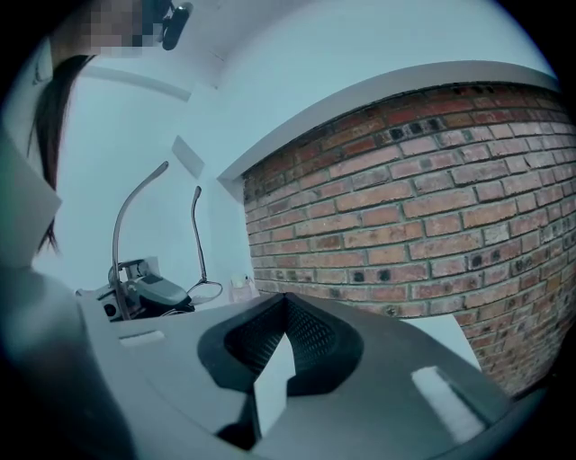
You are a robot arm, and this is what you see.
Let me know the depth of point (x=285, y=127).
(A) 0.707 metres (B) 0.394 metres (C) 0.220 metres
B
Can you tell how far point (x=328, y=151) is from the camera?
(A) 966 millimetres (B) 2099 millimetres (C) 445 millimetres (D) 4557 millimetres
C
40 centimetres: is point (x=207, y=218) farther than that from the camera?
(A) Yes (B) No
A
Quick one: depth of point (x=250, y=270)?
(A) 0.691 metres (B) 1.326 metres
A
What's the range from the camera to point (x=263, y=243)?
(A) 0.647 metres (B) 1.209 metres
A
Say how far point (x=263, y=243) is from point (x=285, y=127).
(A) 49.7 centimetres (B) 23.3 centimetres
A
